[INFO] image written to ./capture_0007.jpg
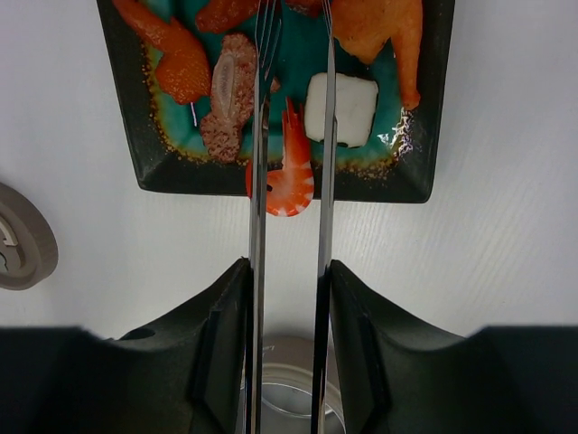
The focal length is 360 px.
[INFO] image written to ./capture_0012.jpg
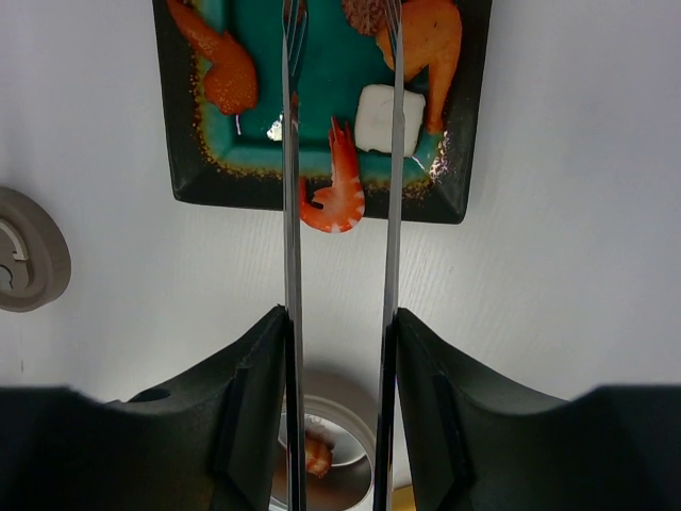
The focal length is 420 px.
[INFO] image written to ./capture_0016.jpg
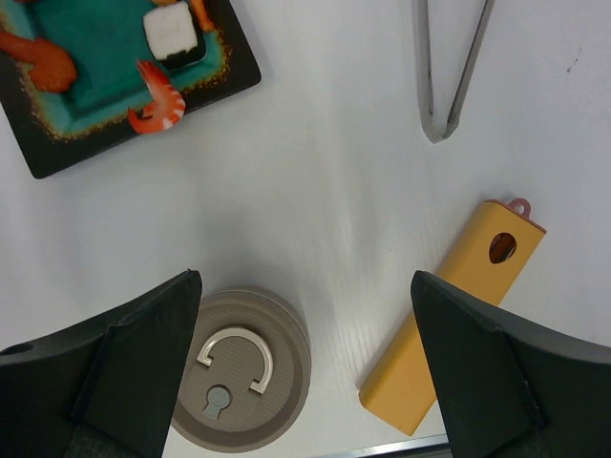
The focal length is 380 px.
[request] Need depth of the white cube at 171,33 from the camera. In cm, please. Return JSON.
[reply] {"result_cm": 29.2}
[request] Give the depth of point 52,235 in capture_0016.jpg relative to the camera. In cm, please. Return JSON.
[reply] {"result_cm": 33.4}
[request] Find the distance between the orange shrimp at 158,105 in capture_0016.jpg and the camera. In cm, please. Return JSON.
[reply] {"result_cm": 29.5}
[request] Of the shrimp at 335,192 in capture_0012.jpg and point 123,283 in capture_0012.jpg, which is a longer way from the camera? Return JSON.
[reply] {"result": "point 123,283 in capture_0012.jpg"}
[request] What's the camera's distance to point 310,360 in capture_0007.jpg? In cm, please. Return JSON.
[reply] {"result_cm": 30.3}
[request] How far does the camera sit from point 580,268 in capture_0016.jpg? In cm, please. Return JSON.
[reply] {"result_cm": 32.0}
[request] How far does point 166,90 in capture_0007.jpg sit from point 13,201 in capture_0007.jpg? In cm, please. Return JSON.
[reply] {"result_cm": 21.0}
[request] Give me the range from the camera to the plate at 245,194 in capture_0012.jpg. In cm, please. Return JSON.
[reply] {"result_cm": 29.6}
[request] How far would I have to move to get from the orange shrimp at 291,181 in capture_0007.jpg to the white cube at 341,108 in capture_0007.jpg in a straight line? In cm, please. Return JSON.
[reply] {"result_cm": 5.5}
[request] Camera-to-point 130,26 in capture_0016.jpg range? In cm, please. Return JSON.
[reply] {"result_cm": 31.5}
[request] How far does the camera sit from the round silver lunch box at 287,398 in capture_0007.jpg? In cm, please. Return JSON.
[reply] {"result_cm": 35.5}
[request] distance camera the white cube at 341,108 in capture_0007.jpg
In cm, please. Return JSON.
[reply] {"result_cm": 20.2}
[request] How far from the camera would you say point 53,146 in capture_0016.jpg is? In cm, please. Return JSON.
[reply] {"result_cm": 31.2}
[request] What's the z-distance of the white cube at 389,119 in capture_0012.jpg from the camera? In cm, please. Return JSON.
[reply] {"result_cm": 24.9}
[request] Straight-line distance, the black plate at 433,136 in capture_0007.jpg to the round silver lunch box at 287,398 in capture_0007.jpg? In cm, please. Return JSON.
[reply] {"result_cm": 28.6}
